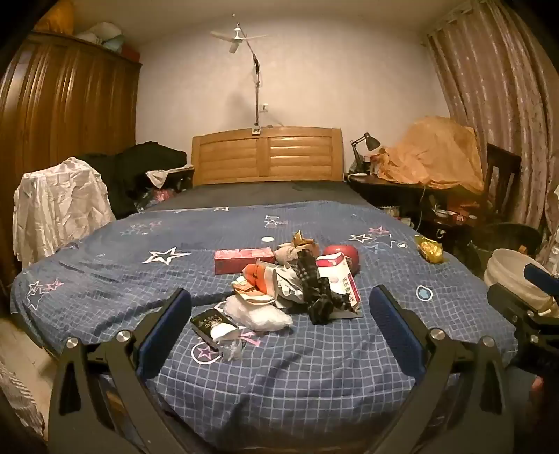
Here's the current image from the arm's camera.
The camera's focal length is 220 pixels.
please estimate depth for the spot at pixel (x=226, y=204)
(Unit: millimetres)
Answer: 1238 millimetres
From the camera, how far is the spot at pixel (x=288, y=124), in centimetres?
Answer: 192.1 centimetres
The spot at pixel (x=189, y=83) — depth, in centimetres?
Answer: 179.6 centimetres
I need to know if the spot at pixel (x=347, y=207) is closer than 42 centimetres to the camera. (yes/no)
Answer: no
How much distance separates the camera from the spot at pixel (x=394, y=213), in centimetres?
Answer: 139.7 centimetres
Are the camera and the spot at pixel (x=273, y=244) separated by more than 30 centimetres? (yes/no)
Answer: yes
